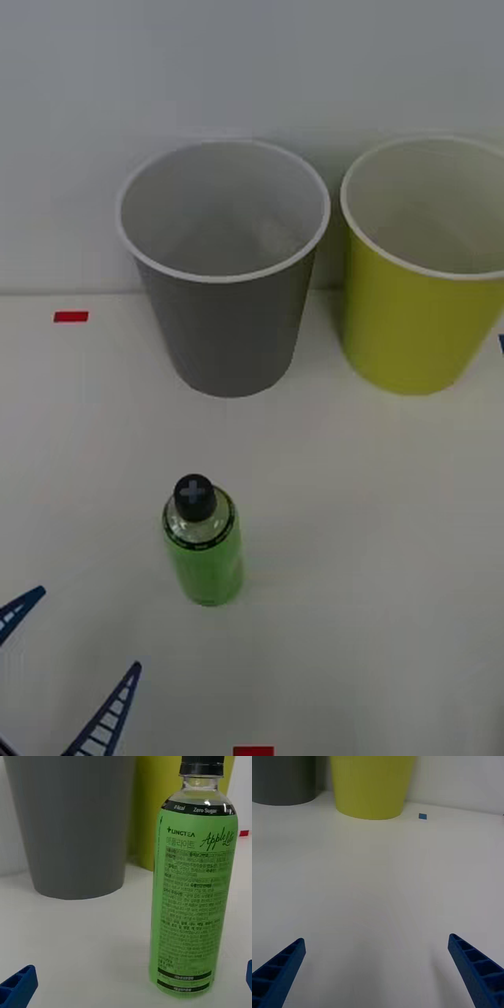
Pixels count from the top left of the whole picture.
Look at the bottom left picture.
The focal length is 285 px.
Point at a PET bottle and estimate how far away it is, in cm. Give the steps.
Position in the image: (193, 874)
Edge pixels: (154, 865), (231, 873)
Apparent size = sqrt((231 - 154)^2 + (873 - 865)^2) = 77 px
Real size ≈ 5.9 cm
Distance = focal length * real size / apparent size = 285 * 5.9 / 77 = 21.8 cm
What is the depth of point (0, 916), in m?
0.38
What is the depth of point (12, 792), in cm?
39.8
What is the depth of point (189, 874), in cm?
20.3
